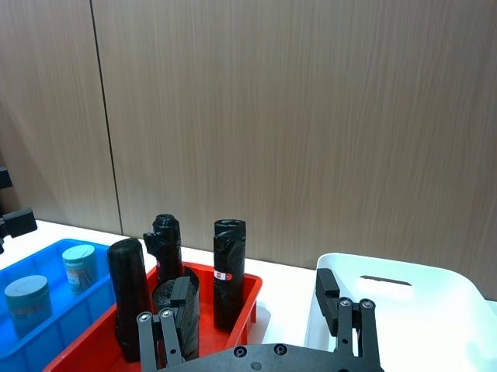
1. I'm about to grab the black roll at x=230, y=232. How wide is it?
roughly 0.041 meters
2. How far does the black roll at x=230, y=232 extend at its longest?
roughly 0.166 meters
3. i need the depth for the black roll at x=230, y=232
roughly 0.419 meters
